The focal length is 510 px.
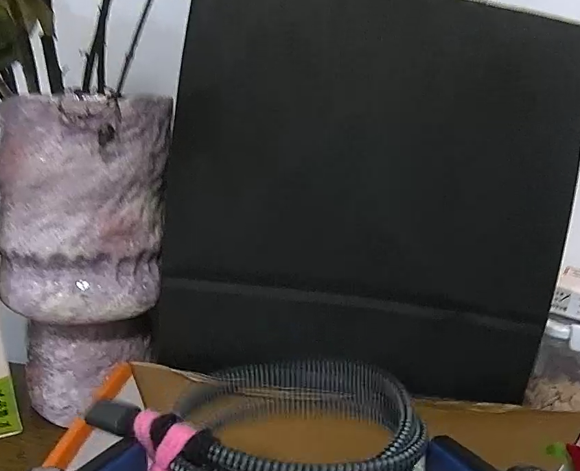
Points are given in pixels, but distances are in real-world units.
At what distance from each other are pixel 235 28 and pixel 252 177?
0.092 metres

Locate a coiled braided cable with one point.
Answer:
[290, 442]

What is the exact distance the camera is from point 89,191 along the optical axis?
292 mm

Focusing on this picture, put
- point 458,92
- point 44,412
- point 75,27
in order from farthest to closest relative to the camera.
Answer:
point 75,27 → point 44,412 → point 458,92

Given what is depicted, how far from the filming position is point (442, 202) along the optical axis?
297 mm

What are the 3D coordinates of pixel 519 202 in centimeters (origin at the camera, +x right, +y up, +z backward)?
(13.9, 2.4, -29.0)

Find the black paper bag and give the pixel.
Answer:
[370, 169]

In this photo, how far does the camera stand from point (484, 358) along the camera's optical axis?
311 mm

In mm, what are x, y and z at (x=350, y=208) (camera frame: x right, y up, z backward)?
(36, 16, -303)

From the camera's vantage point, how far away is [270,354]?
1.045 feet

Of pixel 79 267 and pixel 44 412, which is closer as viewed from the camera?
pixel 79 267

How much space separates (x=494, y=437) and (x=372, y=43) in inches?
10.33

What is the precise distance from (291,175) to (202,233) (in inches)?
2.52

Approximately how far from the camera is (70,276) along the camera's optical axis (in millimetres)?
299

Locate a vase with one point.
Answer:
(77, 245)

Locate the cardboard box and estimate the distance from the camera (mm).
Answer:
(495, 428), 302 mm

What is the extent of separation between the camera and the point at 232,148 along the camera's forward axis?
0.299 meters

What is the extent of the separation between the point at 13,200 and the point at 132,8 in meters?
0.195

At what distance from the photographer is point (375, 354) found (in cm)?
31.5

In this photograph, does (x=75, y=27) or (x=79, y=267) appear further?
(x=75, y=27)

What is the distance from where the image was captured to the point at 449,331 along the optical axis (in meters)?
0.309
